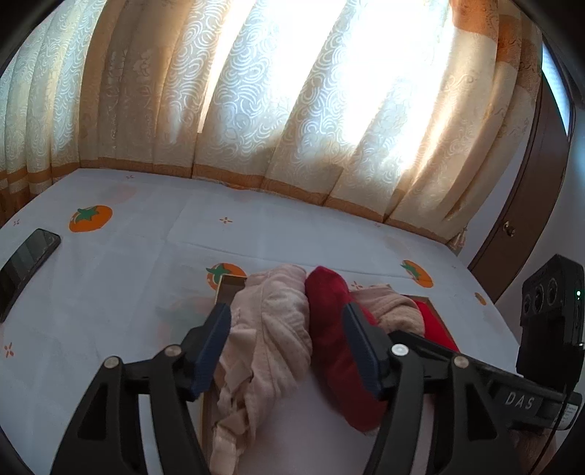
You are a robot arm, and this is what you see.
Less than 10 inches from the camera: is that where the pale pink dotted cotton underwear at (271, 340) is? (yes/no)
yes
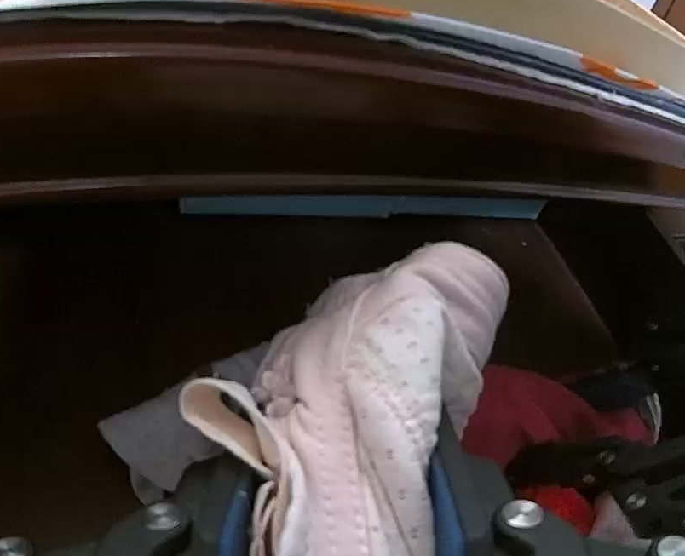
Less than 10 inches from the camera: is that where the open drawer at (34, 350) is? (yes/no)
yes
